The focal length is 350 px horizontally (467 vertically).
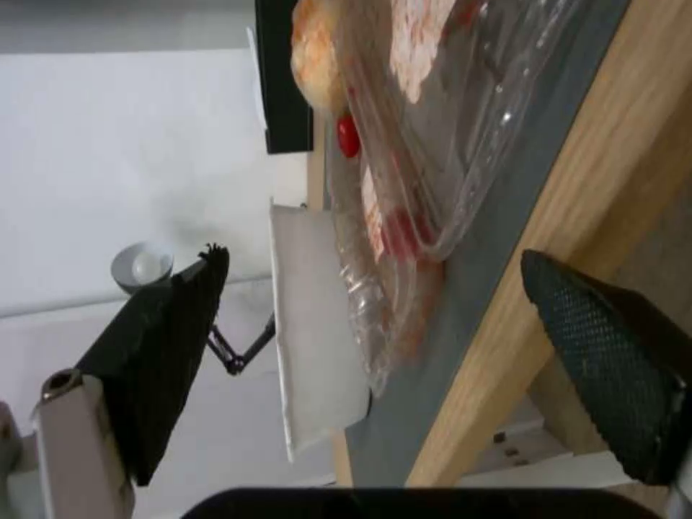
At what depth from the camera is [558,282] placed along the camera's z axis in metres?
0.10

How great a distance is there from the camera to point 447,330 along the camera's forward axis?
193mm

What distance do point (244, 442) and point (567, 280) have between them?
119.4 centimetres

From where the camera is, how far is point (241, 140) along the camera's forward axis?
83.8 cm

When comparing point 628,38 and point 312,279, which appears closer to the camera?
point 628,38

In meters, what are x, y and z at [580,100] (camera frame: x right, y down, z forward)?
(0.065, -0.033, 0.098)

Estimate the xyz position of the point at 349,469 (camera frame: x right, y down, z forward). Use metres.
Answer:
(0.004, 0.261, 0.575)

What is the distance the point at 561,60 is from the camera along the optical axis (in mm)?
103

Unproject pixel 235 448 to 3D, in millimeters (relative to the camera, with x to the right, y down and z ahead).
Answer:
(-358, 457, 1117)

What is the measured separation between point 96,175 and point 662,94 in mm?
980

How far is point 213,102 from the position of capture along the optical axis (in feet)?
2.53

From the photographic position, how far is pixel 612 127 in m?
0.09

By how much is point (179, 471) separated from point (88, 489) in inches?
46.52

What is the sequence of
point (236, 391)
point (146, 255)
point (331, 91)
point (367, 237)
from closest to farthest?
point (367, 237) → point (331, 91) → point (146, 255) → point (236, 391)

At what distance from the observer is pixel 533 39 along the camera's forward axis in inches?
4.38

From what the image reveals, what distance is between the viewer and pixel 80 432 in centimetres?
6.4

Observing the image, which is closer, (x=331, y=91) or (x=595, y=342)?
(x=595, y=342)

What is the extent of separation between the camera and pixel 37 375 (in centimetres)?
108.4

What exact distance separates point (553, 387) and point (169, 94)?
1229mm

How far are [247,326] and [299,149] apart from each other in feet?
1.99

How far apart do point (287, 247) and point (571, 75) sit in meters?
0.27

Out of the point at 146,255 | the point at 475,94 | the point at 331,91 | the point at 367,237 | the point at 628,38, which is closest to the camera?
the point at 628,38

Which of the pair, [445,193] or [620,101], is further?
[445,193]
